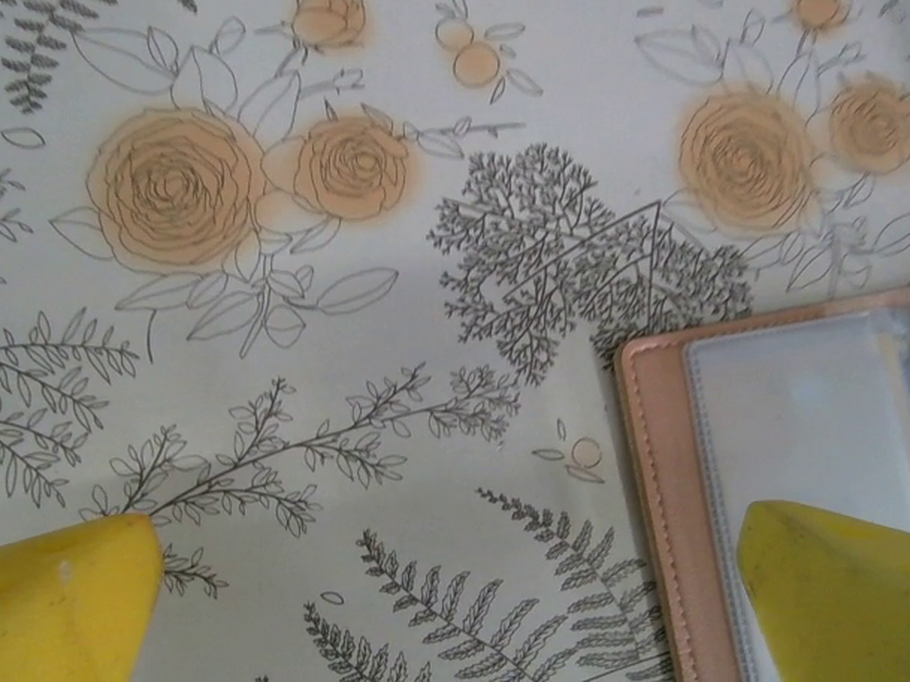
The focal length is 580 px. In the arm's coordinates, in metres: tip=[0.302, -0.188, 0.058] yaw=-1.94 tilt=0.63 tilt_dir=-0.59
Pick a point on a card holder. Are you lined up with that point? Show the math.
Card holder: pixel (785, 404)
Going straight down, the gripper lands at: (418, 500)
Gap right in the picture ~ 0.093 m
Gap up in the picture ~ 0.021 m
Picture right, in the arm's axes = (cos(yaw), sin(yaw)) = (cos(-1.94), sin(-1.94)) = (-0.361, -0.933)
Picture up, in the arm's axes = (-sin(yaw), cos(yaw)) = (0.933, -0.361)
Move = gap right * picture right + gap up * picture up = 0.093 * (-0.361, -0.933) + 0.021 * (0.933, -0.361) = (-0.014, -0.094) m
Goal = tip + move = (0.302, -0.188) + (-0.014, -0.094) = (0.288, -0.282) m
Distance to move = sqrt((-0.014)**2 + (-0.094)**2) = 0.095 m
Lined up (within 0.02 m)? 0.095 >= 0.02, so no
